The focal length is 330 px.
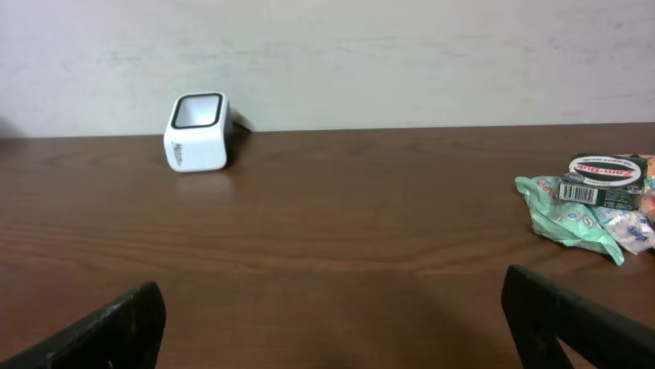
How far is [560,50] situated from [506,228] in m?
0.338

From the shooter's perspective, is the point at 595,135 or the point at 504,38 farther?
the point at 595,135

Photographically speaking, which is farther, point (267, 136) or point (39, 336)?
point (267, 136)

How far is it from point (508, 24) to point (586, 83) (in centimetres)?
17.6

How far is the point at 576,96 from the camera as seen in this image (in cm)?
54.8

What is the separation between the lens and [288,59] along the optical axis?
530 millimetres

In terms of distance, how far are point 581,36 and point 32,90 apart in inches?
36.23

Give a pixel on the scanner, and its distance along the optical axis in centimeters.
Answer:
(198, 130), 46.0 centimeters

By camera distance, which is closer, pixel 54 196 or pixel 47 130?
pixel 54 196

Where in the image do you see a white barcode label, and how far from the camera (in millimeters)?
[579,193], 332 millimeters

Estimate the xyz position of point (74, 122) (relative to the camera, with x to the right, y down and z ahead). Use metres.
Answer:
(-0.470, -0.114, 0.618)

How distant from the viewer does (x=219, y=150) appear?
46.9cm

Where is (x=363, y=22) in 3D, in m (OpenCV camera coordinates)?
(0.059, -0.241, 0.495)

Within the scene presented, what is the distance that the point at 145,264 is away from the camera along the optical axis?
0.341 m

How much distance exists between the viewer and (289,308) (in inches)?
11.43

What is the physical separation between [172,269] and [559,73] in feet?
2.049

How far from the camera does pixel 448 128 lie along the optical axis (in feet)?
1.953

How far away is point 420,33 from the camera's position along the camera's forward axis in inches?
19.76

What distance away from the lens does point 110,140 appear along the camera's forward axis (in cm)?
61.4
